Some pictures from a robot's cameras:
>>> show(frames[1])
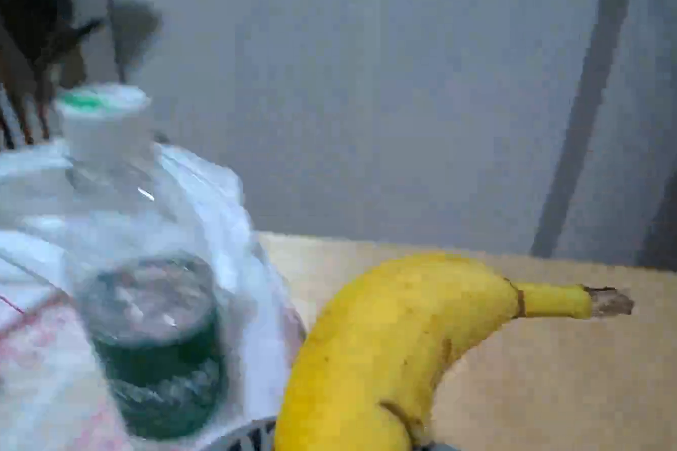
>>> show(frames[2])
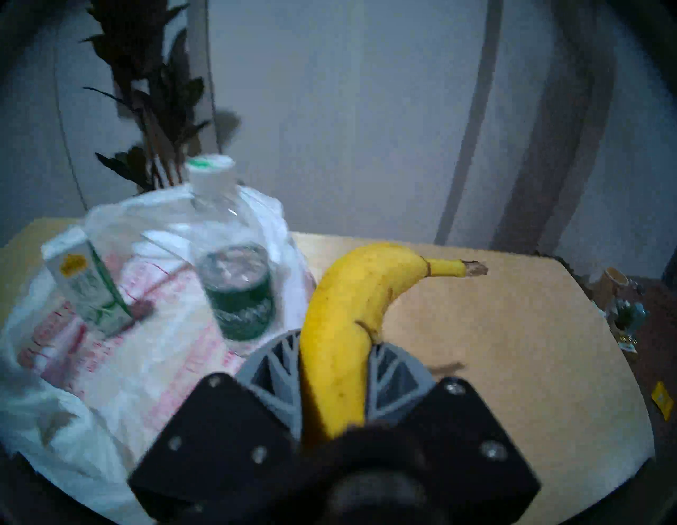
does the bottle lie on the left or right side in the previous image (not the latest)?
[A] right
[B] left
[B]

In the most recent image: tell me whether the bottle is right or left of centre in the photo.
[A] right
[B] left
[B]

